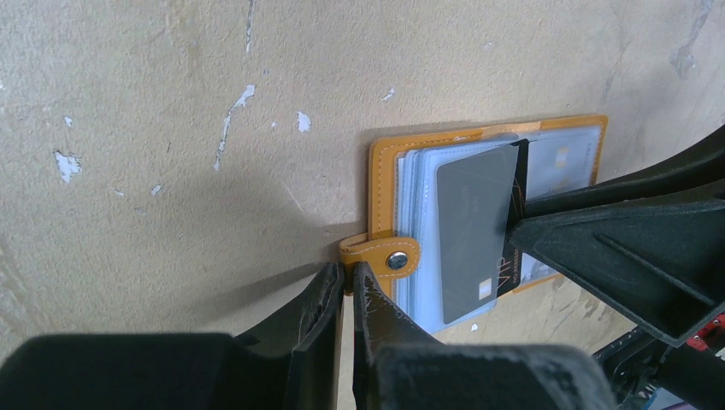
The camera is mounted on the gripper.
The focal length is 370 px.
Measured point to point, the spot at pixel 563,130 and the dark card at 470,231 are 3.1 inches apart.
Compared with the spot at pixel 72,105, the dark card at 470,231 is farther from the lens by 2.8 inches.
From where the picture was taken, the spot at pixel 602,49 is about 7.9 inches away.
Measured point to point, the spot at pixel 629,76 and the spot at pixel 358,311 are 9.1 inches apart.
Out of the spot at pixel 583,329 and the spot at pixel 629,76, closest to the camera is the spot at pixel 629,76.
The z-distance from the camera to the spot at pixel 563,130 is 7.5 inches.
